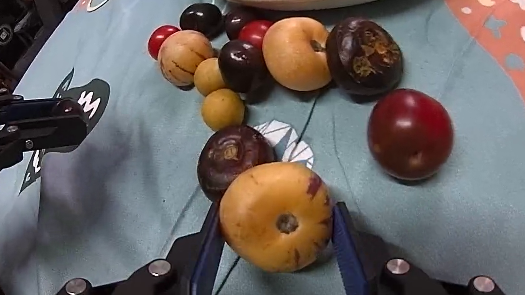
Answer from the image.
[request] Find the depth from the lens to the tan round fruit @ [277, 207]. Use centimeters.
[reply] 10.5 centimetres
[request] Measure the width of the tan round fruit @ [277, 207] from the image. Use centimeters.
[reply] 4.2 centimetres
